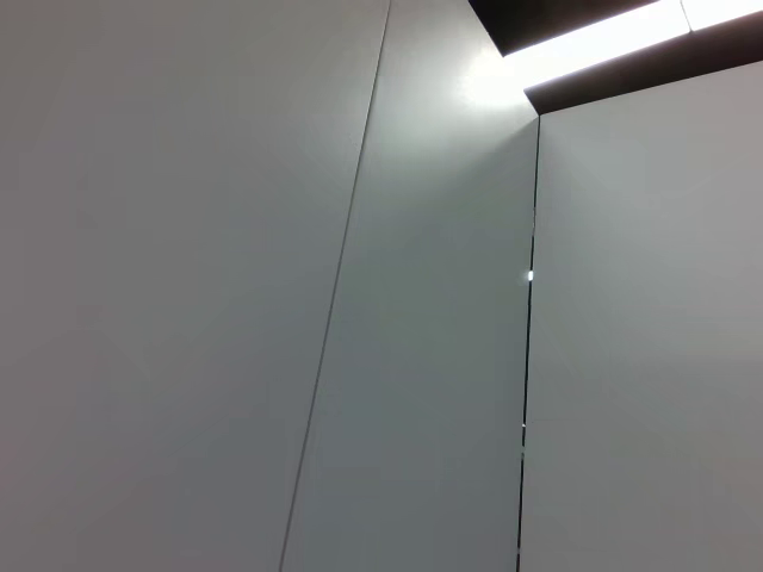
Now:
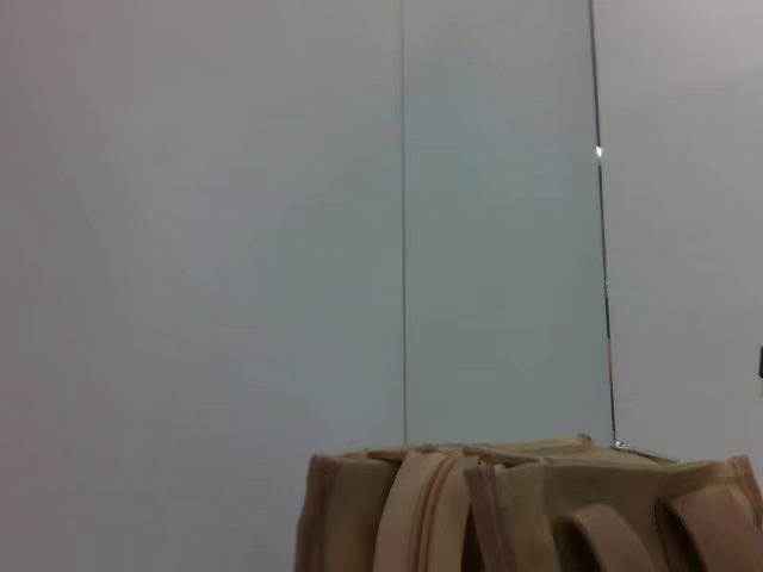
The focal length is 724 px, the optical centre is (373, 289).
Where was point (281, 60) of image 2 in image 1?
[194, 222]
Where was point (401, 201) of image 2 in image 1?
[304, 429]
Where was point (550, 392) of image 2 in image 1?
out of view
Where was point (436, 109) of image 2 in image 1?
[366, 326]
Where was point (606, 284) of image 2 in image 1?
out of view
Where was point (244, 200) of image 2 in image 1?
[88, 389]
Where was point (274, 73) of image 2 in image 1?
[180, 235]
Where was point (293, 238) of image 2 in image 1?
[146, 457]
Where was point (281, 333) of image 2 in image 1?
out of view
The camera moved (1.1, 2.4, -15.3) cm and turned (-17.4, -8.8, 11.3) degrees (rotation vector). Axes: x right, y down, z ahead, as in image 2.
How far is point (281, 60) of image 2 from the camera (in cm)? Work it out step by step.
In image 1: (194, 222)
Lens distortion: small
With the camera's turn undone = (194, 222) rotated by (17.4, 8.8, -11.3) degrees = (268, 21)
Parallax in y = 21 - 60 = -39 px
Pixels from centre = 21 - 289 = -268 px
Depth = (focal length × move down - pixels from centre × move ahead) / parallax = (724 × 2.4 - (-268) × (-15.3)) / (-39) = (1737.6 - 4100.4) / (-39) = -2362.8 / (-39) = 60.6 cm
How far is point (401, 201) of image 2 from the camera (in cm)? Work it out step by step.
In image 1: (304, 429)
Lens distortion: small
With the camera's turn undone = (304, 429) rotated by (17.4, 8.8, -11.3) degrees = (423, 208)
Parallax in x = 423 - 401 = 22 px
Pixels from centre = 423 - 373 = 50 px
Depth = (focal length × move right - pixels from centre × move ahead) / parallax = (724 × 1.1 - 50 × (-15.3)) / 22 = (796.4 - (-765)) / 22 = 1561.4 / 22 = 71.0 cm
